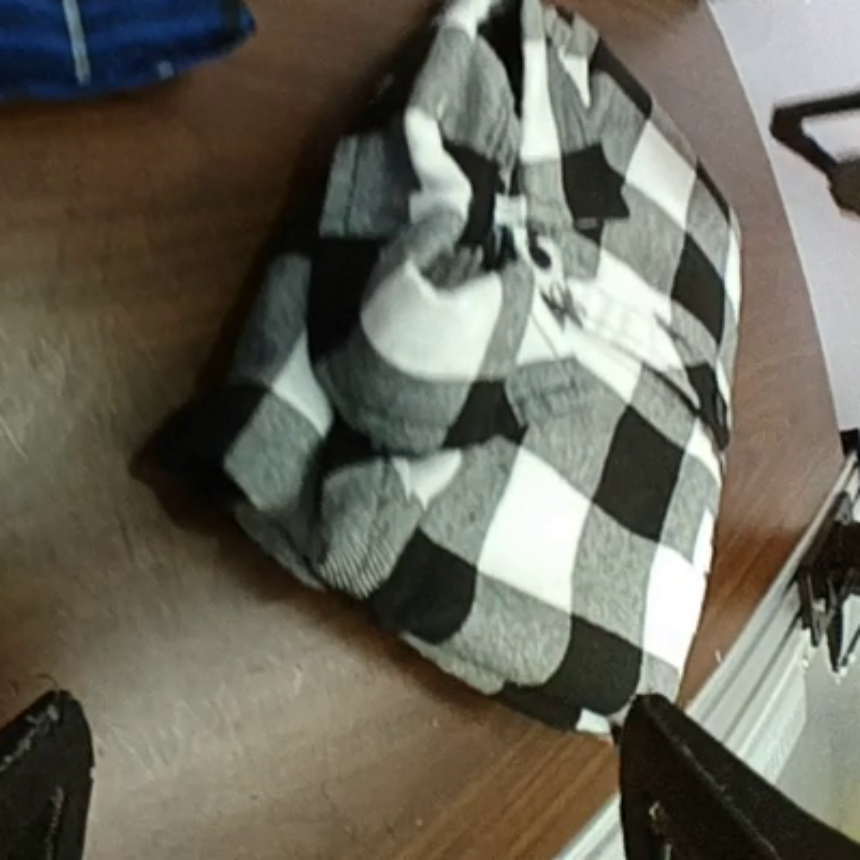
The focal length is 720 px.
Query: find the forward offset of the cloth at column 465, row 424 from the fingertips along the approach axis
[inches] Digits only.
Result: 3.3
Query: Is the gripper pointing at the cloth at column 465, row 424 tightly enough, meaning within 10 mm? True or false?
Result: False.
